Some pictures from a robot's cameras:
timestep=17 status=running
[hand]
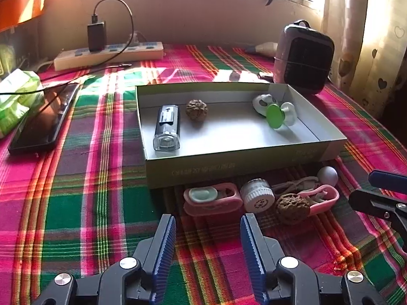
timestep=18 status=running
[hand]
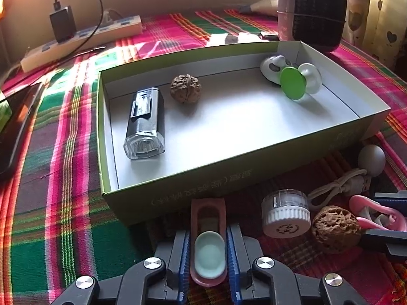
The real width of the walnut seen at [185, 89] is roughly 2.6 centimetres.
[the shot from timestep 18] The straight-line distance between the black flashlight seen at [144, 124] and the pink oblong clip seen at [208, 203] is 7.1 centimetres.
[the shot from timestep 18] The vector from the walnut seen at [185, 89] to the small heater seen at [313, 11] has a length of 24.4 centimetres.
